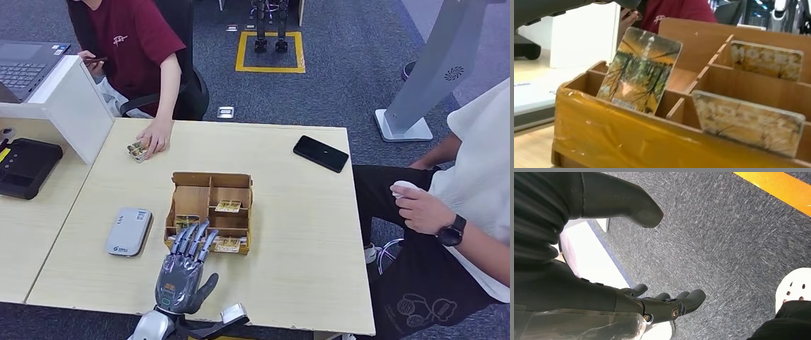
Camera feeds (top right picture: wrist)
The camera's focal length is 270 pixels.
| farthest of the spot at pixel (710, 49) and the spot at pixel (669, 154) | The spot at pixel (710, 49) |
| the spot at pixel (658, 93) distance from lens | 21.9 cm |
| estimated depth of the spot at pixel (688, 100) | 21.0 cm |
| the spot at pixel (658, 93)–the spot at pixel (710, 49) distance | 13.3 cm |
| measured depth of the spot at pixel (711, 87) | 25.1 cm |
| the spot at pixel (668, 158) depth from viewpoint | 18.4 cm |
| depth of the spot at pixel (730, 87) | 24.3 cm |
